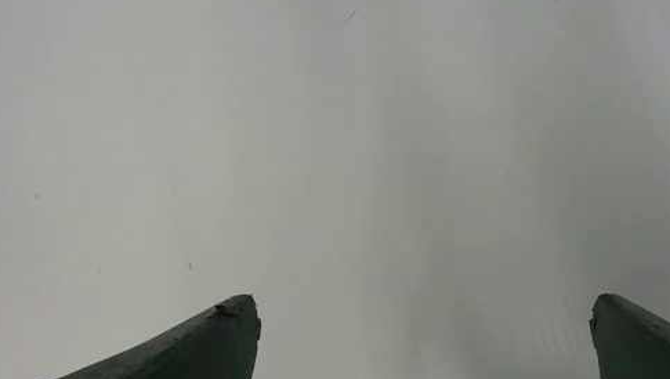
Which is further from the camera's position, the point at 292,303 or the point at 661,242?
the point at 292,303

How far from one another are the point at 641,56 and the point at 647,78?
0.011 meters

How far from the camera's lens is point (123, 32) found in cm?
41.5

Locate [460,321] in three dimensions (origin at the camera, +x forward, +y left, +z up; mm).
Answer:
(270, -59, -61)

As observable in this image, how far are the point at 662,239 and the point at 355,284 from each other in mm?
145

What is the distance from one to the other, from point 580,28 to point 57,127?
328 mm

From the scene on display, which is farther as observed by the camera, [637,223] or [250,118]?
[250,118]

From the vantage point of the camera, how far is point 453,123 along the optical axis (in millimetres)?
298

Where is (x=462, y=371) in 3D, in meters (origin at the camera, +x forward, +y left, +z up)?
(0.263, -0.058, -0.083)

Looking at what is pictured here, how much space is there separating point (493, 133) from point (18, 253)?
306 millimetres

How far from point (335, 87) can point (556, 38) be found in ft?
0.390

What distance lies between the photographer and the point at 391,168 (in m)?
0.307

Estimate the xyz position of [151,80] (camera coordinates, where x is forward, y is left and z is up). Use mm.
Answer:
(394, 110, 66)

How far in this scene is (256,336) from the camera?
0.156 metres

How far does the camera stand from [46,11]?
452mm

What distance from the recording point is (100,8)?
42.9cm

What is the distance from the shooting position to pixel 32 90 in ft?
1.438

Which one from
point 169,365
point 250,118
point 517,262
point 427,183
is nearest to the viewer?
point 169,365

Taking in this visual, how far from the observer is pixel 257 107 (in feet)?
1.158

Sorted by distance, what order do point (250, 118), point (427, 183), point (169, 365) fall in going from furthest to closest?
point (250, 118)
point (427, 183)
point (169, 365)

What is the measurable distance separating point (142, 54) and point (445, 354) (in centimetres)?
26.8

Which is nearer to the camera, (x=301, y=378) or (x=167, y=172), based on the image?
(x=301, y=378)

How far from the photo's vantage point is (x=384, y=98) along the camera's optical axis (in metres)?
0.319
